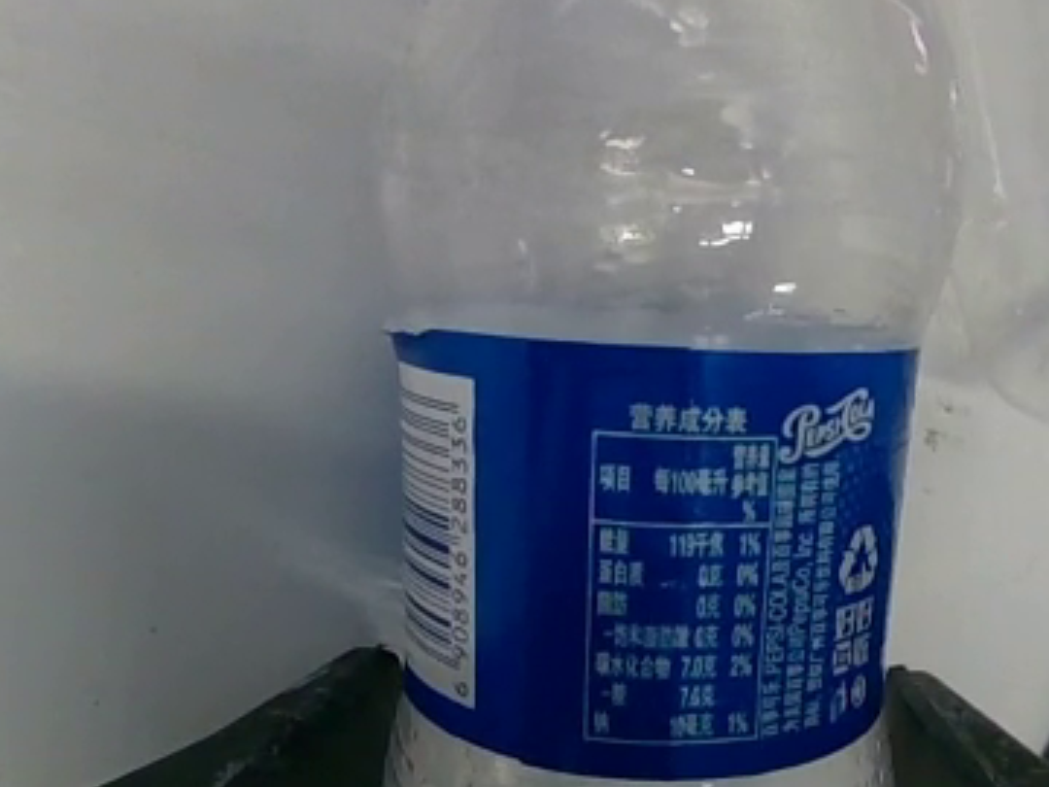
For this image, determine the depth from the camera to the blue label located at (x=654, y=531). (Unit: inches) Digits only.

4.2

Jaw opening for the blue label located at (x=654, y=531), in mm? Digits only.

51

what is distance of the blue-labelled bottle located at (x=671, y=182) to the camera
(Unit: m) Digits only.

0.107

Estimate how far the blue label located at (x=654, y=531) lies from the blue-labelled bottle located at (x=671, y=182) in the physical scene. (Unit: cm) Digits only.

3.3

